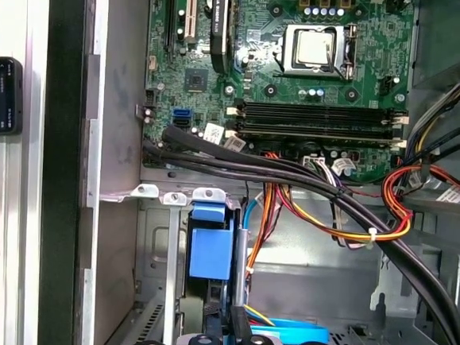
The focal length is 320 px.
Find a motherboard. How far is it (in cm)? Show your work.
Position in the image: (299, 79)
Edges: (146, 77), (407, 92)
Size in pixels = sqrt((407 - 146)^2 + (92 - 77)^2) = 261 px
Actual size: about 24.4 cm
Depth = focal length * actual size / size in pixels = 320 * 24.4 / 261 = 29.9 cm
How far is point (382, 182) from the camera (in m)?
0.27
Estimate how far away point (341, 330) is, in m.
0.31
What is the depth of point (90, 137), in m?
0.16
